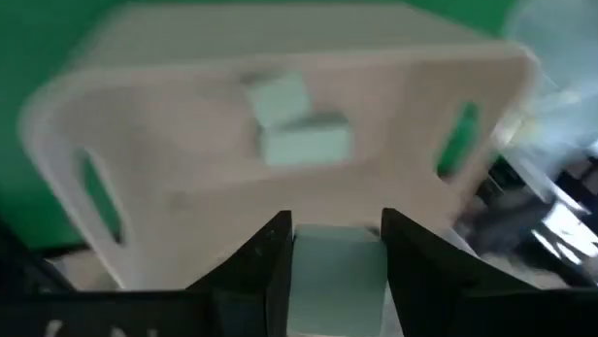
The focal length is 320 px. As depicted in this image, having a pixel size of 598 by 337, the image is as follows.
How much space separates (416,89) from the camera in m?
0.21

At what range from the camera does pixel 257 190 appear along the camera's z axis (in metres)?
0.22

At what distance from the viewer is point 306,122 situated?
20.4cm

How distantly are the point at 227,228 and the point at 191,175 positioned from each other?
4.6cm

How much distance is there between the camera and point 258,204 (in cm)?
21.2

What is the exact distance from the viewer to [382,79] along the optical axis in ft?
0.71

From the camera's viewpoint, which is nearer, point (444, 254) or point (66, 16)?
point (444, 254)

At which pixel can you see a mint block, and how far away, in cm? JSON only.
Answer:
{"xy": [336, 275], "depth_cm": 9.5}

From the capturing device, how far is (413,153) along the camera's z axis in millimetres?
225

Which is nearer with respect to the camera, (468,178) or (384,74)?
(468,178)

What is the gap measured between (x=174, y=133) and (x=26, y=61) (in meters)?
0.07

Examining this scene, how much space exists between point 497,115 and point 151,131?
19.2 centimetres

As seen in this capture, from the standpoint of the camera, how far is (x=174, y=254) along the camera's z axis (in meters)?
0.18

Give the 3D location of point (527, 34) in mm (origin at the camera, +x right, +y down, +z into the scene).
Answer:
(171, -100, 230)

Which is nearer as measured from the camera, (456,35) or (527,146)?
(456,35)

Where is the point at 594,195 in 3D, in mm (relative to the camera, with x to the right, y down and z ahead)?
(565, 52, 584)

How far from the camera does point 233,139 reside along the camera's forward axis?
0.21 meters

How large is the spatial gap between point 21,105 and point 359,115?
20.1cm
